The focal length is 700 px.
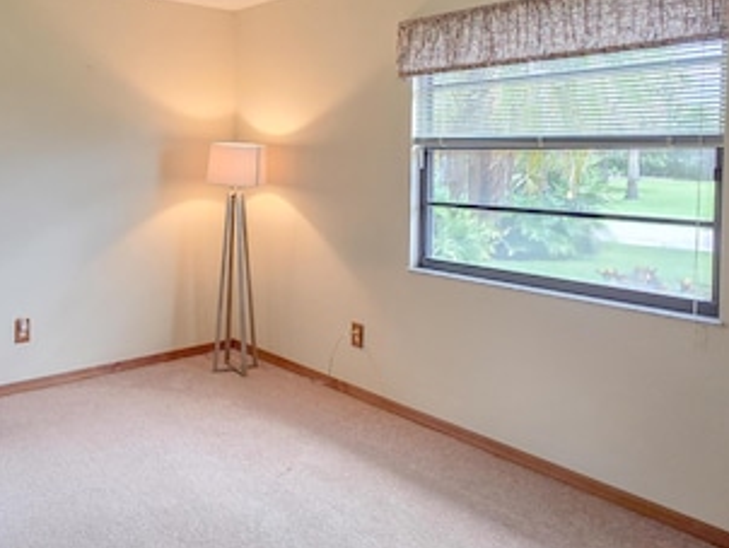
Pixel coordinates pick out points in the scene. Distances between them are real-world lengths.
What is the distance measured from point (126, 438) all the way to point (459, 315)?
1691 mm

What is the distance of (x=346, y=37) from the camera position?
3829 mm

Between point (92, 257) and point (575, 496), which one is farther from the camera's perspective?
point (92, 257)

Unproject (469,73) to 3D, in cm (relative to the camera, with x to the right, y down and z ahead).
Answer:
(48, -96, 342)

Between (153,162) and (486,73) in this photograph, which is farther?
(153,162)

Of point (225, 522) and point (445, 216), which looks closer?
point (225, 522)

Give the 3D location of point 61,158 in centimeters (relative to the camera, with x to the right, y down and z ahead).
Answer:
(-170, -65, 365)

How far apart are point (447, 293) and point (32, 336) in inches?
88.4

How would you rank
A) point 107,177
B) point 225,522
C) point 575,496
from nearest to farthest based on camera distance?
1. point 225,522
2. point 575,496
3. point 107,177

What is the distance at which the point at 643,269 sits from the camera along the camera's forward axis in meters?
3.08

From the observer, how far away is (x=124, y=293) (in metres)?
4.10

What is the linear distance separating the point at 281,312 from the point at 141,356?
0.92m

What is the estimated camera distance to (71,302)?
3.84 m

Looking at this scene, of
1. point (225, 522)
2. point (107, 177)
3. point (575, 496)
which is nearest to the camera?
point (225, 522)

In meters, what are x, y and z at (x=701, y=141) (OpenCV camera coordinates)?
(1.17, -0.50, 2.81)

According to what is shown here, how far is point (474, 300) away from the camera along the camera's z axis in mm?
3503

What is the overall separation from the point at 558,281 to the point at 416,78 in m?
1.17

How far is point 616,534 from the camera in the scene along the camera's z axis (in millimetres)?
2919

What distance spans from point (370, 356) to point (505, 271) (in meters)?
0.90

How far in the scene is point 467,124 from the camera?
348 centimetres

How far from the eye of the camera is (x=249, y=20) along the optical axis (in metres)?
4.35

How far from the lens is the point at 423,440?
360 centimetres

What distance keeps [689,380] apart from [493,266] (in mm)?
922
